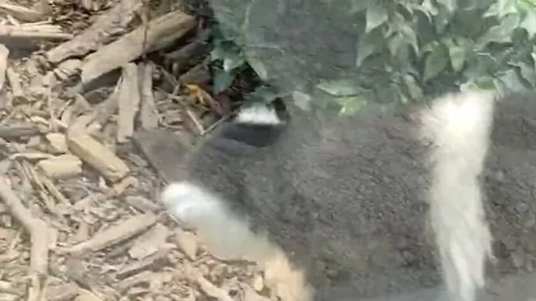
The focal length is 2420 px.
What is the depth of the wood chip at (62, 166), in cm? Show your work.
Opposite edges: (39, 169), (82, 162)
True span ≈ 3.0 cm
Apparent span = √((82 - 39)² + (169 - 162)²) = 44 px
Depth = focal length × true span / apparent span = 2420 × 3.0 / 44 = 165.0 cm
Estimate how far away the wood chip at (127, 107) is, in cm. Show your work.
Opposite edges: (129, 63), (126, 141)
True span ≈ 5.5 cm
Apparent span = √((129 - 126)² + (141 - 63)²) = 78 px
Depth = focal length × true span / apparent span = 2420 × 5.5 / 78 = 170.6 cm
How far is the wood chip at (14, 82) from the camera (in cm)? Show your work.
Opposite edges: (11, 67), (17, 97)
True span ≈ 2.1 cm
Apparent span = √((17 - 11)² + (97 - 67)²) = 31 px
Depth = focal length × true span / apparent span = 2420 × 2.1 / 31 = 163.9 cm
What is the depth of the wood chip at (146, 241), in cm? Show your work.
Opposite edges: (130, 256), (168, 228)
True span ≈ 3.3 cm
Apparent span = √((168 - 130)² + (256 - 228)²) = 47 px
Depth = focal length × true span / apparent span = 2420 × 3.3 / 47 = 169.9 cm
